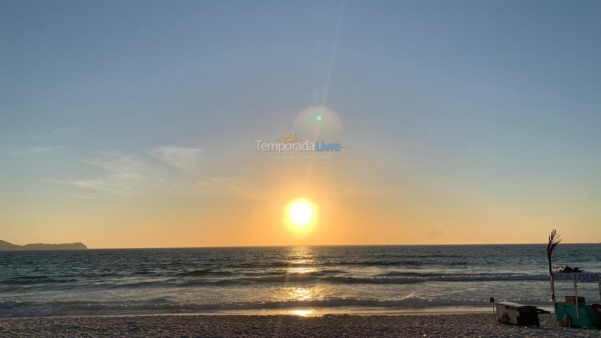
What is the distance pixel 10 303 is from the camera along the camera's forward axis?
23.2m

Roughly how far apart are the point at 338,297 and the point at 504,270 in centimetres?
3484

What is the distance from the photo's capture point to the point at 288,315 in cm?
1788

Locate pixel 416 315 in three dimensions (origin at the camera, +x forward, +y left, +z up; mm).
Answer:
(17391, -5437, -6892)

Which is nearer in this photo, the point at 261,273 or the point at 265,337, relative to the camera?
the point at 265,337

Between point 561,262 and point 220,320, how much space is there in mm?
73321

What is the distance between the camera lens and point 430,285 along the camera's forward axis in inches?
1252

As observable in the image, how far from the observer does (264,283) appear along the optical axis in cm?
3553

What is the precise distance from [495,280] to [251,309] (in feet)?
81.5

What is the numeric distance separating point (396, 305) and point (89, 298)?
20784 mm

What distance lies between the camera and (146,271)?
5278cm

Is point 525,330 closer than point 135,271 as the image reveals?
Yes

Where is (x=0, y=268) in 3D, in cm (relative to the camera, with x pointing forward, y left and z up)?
(6744, 5469, -1809)

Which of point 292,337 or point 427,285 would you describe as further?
point 427,285

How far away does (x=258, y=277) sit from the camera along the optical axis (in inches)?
1612

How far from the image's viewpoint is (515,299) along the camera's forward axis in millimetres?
22609

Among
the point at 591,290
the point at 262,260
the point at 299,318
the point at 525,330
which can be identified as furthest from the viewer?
the point at 262,260

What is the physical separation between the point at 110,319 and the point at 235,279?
858 inches

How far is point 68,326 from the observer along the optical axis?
50.4ft

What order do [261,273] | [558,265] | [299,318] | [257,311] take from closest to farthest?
[299,318], [257,311], [261,273], [558,265]

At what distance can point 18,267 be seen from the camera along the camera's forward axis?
68625 mm

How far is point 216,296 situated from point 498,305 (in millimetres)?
18347

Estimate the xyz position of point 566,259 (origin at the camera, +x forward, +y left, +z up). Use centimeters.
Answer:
(7475, -5361, -1825)
